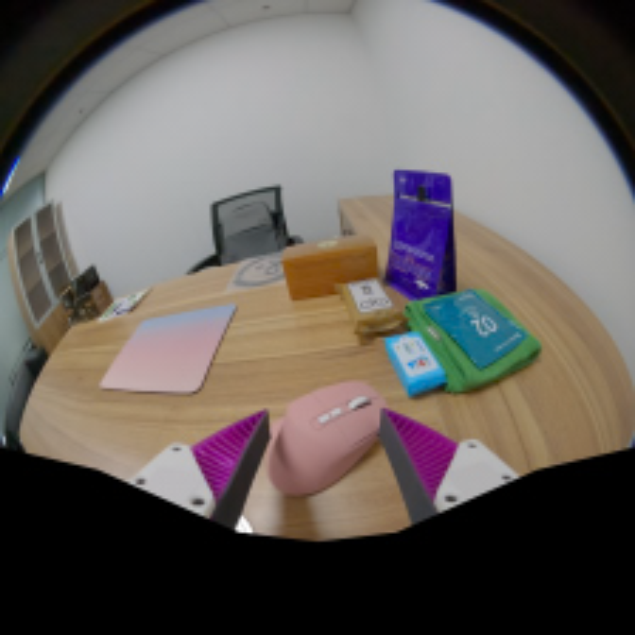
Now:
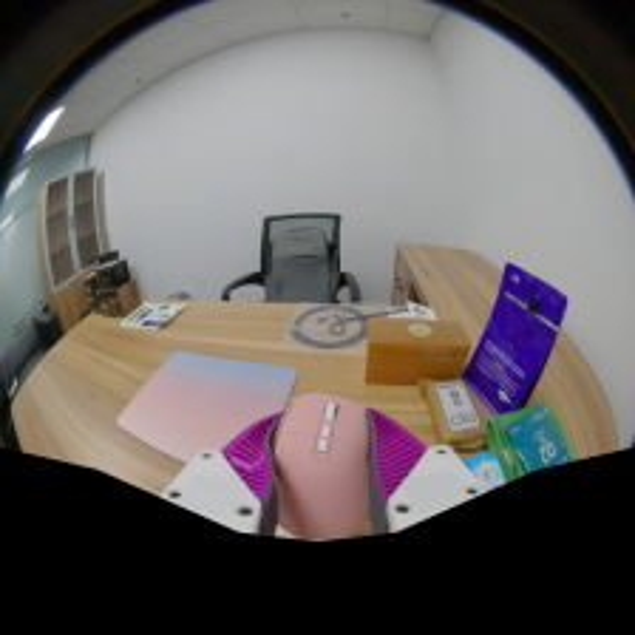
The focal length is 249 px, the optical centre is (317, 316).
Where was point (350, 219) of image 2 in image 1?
[293, 192]
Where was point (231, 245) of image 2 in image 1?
[187, 238]
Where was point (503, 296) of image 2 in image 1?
[398, 199]
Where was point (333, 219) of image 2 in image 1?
[273, 191]
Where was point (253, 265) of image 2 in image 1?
[209, 249]
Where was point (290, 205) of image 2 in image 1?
[234, 188]
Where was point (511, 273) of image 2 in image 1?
[399, 177]
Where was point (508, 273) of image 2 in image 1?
[397, 178]
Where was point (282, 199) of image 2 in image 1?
[226, 184]
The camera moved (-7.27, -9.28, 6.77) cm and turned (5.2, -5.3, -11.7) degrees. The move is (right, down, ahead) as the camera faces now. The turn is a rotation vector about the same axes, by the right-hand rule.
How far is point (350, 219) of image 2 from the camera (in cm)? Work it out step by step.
Same point in image 1: (293, 192)
Lens distortion: too large to triangulate
Depth by eye: about 152.9 cm
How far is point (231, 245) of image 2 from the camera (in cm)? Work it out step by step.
Same point in image 1: (187, 238)
Lens distortion: too large to triangulate
Depth by eye: about 172.9 cm
